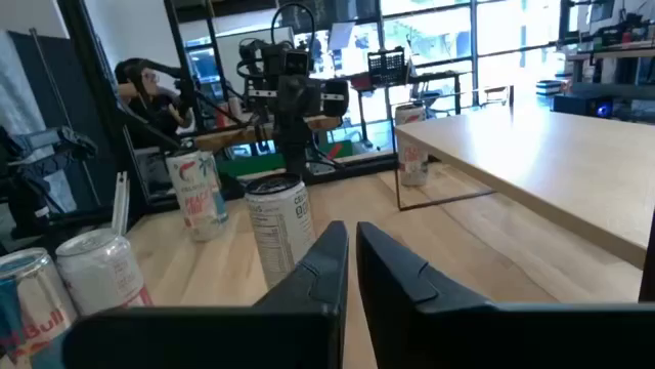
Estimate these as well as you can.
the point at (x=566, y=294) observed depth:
331 mm.
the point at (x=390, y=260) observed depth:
77 mm.
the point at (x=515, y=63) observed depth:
3941 mm.
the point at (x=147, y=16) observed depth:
3330 mm.
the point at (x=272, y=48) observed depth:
593 mm.
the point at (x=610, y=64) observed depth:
2910 mm.
